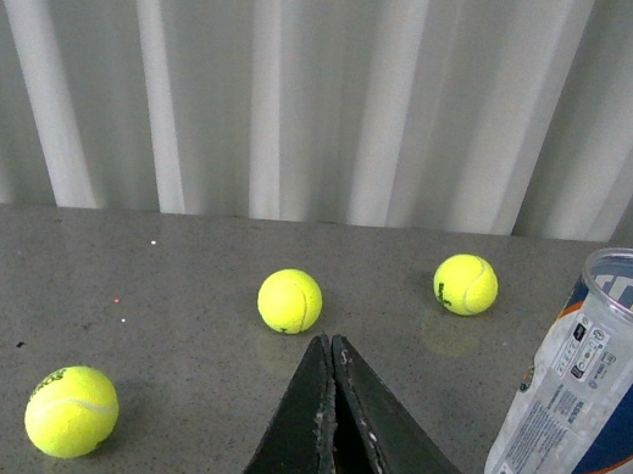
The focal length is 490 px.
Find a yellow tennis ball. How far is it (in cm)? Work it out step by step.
Pixel: (71, 417)
Edge pixels: (42, 382), (102, 442)
Apparent span = sqrt((102 - 42)**2 + (442 - 382)**2) = 85 px
True span ~ 6.6 cm
Depth = focal length * true span / apparent span = 490 * 6.6 / 85 = 38.0 cm
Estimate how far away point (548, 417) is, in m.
0.302
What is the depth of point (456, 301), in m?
0.544
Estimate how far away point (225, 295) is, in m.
0.573
